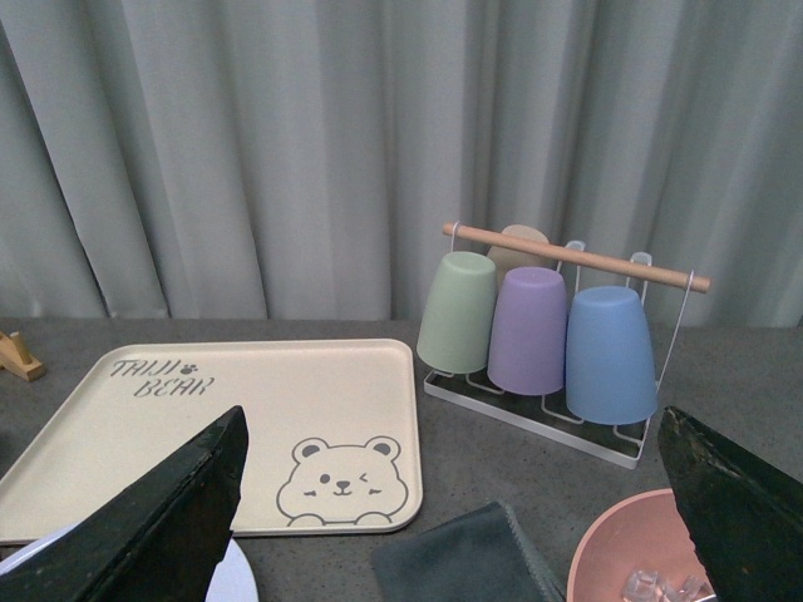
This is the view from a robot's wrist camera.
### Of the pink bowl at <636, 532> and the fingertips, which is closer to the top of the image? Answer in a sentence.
The fingertips are nearer the top of the image than the pink bowl at <636, 532>.

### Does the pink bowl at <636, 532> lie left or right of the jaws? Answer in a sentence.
Relative to the end effector, the pink bowl at <636, 532> falls on the right.

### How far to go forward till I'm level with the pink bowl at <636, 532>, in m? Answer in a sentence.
Measured along the approach axis, the fingertips are short of the pink bowl at <636, 532> by 0.130 m.

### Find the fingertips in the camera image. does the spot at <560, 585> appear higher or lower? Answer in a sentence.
In the camera image, the spot at <560, 585> appears lower than the fingertips.

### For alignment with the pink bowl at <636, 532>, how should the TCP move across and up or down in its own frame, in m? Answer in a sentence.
The in-plane displacement from the gripper axis to the pink bowl at <636, 532> amounts to 0.144 m right and 0.219 m down.

